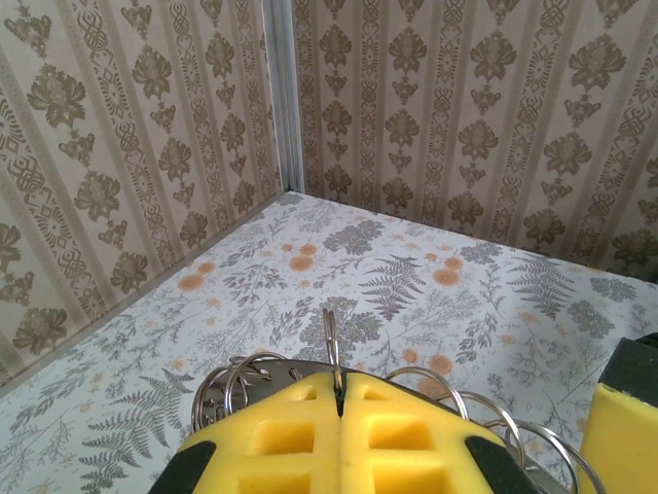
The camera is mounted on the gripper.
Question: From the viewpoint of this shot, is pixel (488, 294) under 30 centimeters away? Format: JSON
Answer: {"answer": false}

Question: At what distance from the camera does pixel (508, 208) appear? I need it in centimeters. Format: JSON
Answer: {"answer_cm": 72.8}

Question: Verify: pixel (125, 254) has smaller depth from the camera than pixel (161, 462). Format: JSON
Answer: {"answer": false}

